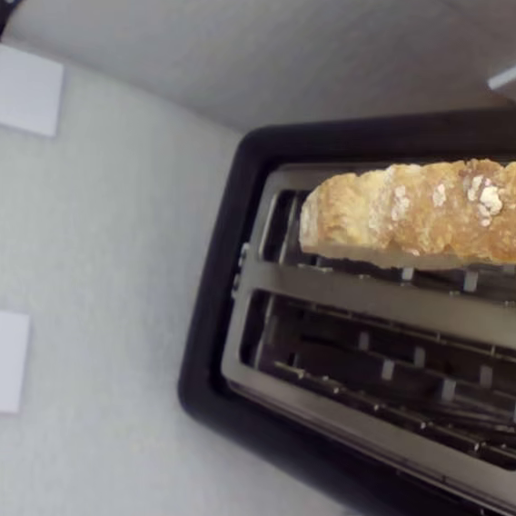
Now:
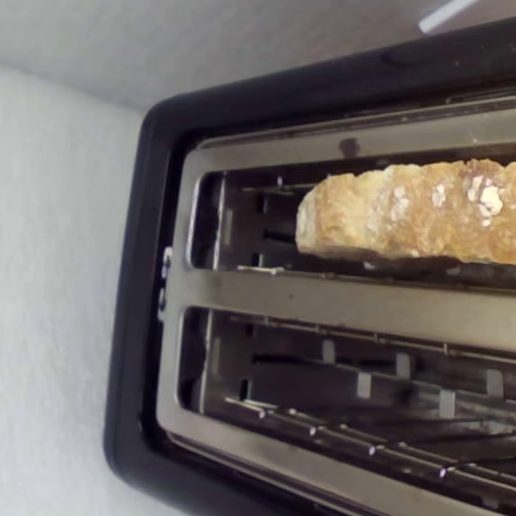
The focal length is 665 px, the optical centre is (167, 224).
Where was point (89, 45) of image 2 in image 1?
[203, 77]
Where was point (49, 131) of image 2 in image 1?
[163, 141]
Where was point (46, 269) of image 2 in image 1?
[148, 249]
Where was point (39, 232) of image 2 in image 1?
[146, 220]
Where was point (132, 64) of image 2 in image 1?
[236, 94]
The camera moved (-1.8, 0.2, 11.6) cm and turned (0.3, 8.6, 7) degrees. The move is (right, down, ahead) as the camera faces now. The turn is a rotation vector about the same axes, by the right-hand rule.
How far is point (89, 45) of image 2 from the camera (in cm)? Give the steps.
In image 1: (203, 77)
Lens distortion: small
Corrected for the turn = (203, 77) rotated by (-0.3, -8.6, -7) degrees = (85, 83)
Disparity in y = 83 − 45 = 38 px
Pixels from centre = 83 − 224 = -141 px
Depth = (focal length × move down − pixels from centre × move ahead) / disparity = (665 × 0.2 − (-141) × 11.6) / 38 = (133 − (-1635.6)) / 38 = 1768.6 / 38 = 46.5 cm
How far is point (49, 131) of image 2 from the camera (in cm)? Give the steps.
In image 1: (163, 141)
Lens distortion: small
Corrected for the turn = (163, 141) rotated by (-0.3, -8.6, -7) degrees = (53, 151)
Disparity in y = 151 − 131 = 20 px
Pixels from centre = 151 − 224 = -73 px
Depth = (focal length × move down − pixels from centre × move ahead) / disparity = (665 × 0.2 − (-73) × 11.6) / 20 = (133 − (-846.8)) / 20 = 979.8 / 20 = 49.0 cm
